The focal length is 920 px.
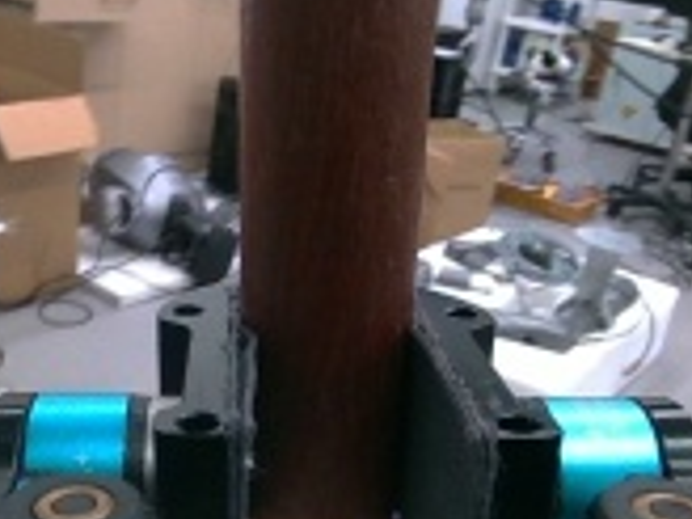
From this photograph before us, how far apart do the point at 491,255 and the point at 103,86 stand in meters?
1.341

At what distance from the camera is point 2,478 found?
0.253 ft

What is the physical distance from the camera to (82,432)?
0.266 feet

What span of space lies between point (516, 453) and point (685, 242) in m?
3.717

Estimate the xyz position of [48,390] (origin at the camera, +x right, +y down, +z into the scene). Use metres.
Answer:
(-0.635, 0.278, 1.875)

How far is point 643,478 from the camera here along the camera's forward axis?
0.076 metres

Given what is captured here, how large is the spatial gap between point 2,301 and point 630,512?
7.577ft

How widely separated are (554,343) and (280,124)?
2039 mm

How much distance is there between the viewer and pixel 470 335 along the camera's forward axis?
0.096 metres

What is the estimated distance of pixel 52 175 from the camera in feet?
7.206

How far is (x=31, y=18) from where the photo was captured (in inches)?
96.41

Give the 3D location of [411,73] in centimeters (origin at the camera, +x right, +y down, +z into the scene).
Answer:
(0.6, -1.8, 9.1)

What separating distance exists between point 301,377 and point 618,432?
3.0cm

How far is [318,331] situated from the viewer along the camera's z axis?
9.3 centimetres

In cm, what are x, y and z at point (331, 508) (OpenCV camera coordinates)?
(-0.2, 2.6, 9.6)

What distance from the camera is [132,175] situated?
259.9 centimetres

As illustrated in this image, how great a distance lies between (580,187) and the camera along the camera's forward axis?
3.917m
